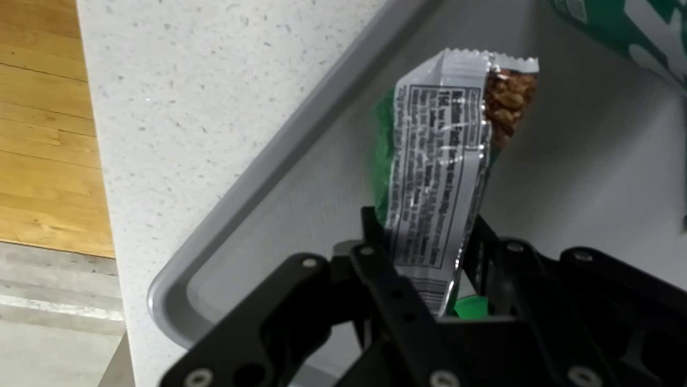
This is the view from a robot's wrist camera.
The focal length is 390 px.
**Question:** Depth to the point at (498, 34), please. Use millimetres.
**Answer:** around 170 millimetres

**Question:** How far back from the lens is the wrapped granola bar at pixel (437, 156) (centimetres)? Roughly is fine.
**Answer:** around 13 centimetres

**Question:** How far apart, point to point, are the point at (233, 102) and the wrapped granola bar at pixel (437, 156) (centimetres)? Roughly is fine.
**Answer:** around 11 centimetres

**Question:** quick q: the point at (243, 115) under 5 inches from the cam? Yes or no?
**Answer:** no

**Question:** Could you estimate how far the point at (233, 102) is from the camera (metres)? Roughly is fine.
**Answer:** around 0.19 metres

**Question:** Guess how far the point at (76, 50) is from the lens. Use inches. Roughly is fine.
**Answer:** around 41 inches

